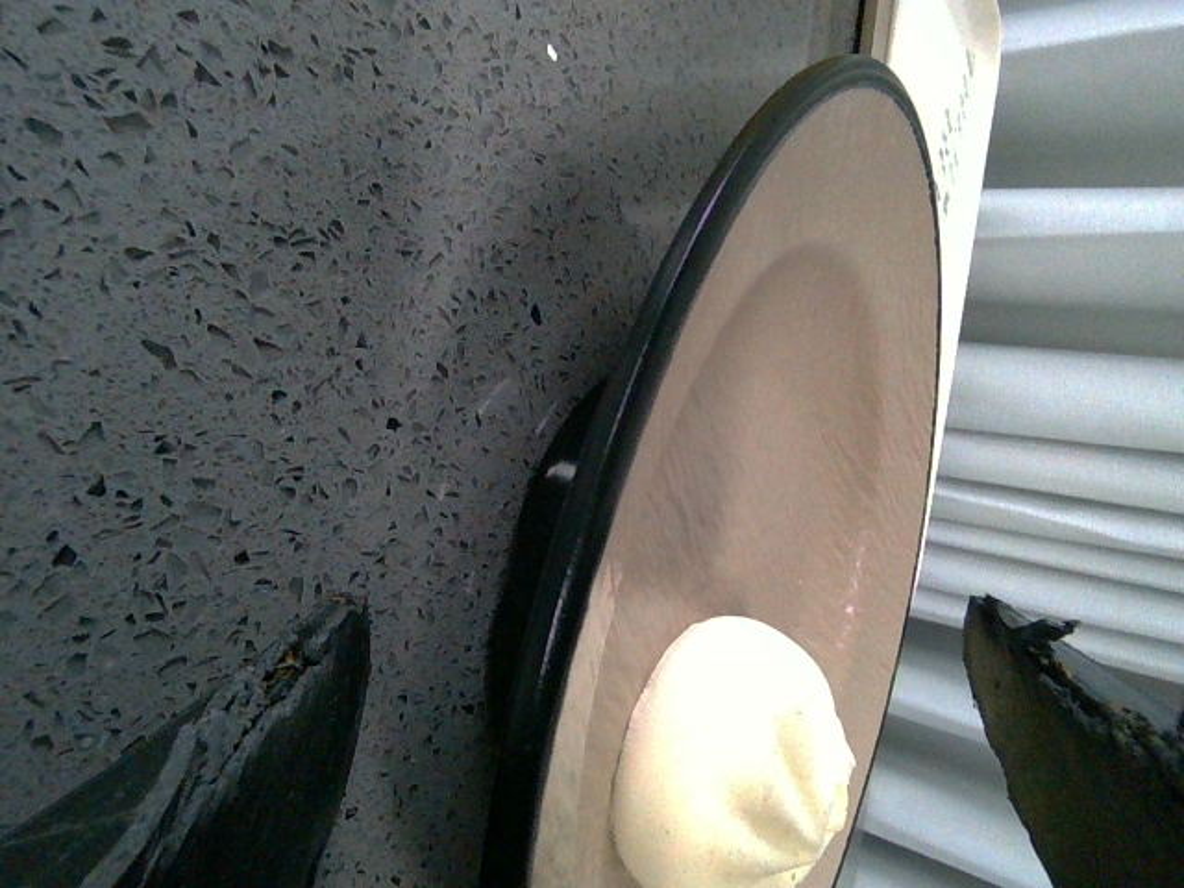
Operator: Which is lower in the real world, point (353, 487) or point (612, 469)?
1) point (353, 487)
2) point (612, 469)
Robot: 1) point (353, 487)
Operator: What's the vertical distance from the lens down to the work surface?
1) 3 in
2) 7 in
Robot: 1) 3 in
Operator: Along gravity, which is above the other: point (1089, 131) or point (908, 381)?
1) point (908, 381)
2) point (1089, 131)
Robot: 2) point (1089, 131)
